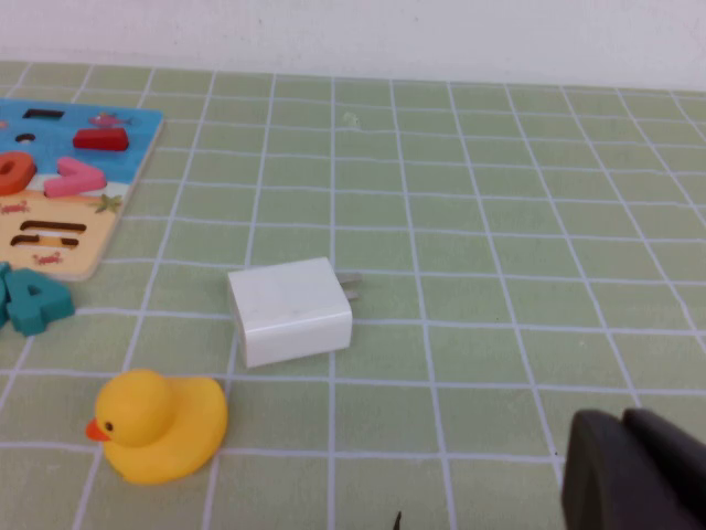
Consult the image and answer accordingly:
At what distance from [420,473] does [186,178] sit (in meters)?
0.267

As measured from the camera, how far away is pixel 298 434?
31.0 cm

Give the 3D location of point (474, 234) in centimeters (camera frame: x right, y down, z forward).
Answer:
(8.6, -2.5, 44.1)

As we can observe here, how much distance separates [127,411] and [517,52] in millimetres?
484

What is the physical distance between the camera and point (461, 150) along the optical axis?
0.522 m

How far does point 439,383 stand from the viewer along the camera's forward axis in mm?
341

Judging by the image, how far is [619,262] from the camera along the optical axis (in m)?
0.431

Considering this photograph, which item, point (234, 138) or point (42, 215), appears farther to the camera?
point (234, 138)

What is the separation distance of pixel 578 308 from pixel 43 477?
0.294 m

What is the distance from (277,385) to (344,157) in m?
0.226

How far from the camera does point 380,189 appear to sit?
47.4cm

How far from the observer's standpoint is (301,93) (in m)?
0.573

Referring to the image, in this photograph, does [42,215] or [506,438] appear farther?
[42,215]

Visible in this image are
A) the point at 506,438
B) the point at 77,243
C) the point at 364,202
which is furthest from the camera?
the point at 364,202

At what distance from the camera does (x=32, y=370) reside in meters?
0.327

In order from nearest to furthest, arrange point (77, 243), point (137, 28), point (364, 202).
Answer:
point (77, 243) < point (364, 202) < point (137, 28)

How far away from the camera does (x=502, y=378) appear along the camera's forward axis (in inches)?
13.69

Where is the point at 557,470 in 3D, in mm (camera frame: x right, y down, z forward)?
(98, 91, 308)

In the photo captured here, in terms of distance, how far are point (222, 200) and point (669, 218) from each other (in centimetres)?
31.2

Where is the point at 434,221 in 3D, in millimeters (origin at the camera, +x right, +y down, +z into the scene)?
(61, -35, 449)

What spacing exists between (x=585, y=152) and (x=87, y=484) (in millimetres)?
431

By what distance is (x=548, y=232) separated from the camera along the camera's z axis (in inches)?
17.69

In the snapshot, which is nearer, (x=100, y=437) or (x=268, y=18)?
(x=100, y=437)
